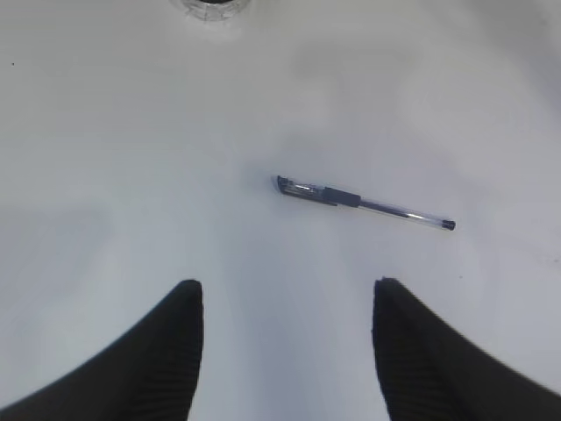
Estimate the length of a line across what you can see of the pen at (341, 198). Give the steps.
Physical size: about 14.9 cm
Opposite edges: (278, 185), (455, 223)
Size in pixels = sqrt((455 - 278)^2 + (223 - 185)^2) = 181 px
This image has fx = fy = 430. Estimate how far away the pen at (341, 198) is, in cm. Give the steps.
Distance = focal length * physical size / size in pixels = 430 * 14.9 / 181 = 35.4 cm
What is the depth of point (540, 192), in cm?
37.8
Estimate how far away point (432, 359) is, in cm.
7.9
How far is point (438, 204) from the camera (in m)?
0.358
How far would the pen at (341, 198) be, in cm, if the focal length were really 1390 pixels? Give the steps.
Distance = focal length * physical size / size in pixels = 1390 * 14.9 / 181 = 114.4 cm
